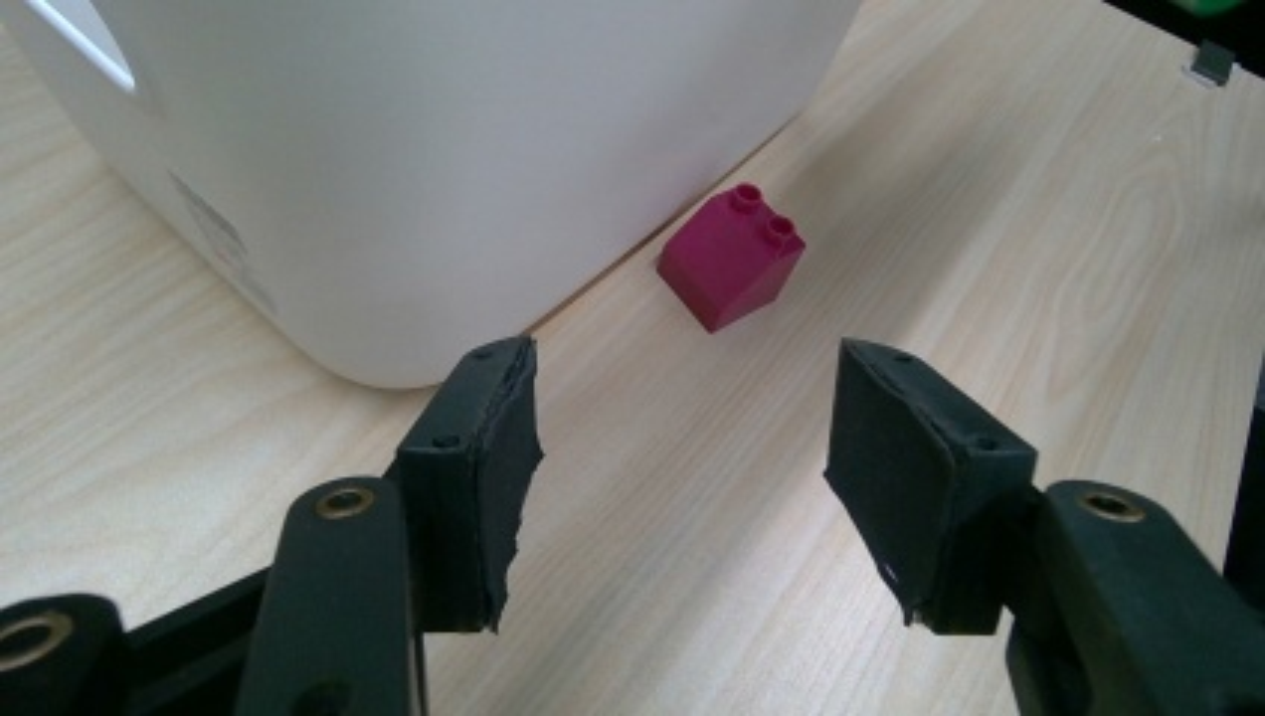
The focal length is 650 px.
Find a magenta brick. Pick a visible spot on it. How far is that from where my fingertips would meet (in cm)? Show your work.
Where the fingertips would meet: at (687, 401), depth ≈ 11.4 cm
Magenta brick: at (732, 258), depth ≈ 20.7 cm
Forward = object depth − fingertip depth = 20.7 − 11.4 = 9.3 cm
Right of the fingertips ≈ 2.2 cm
Down from the fingertips ≈ -4.0 cm
Distance = √(forward² + right² + down²) = √(9.3² + 2.2² + (-4.0)²) = 10.4 cm
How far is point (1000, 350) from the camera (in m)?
0.24
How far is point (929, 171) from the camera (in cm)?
28.8
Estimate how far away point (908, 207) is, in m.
0.27
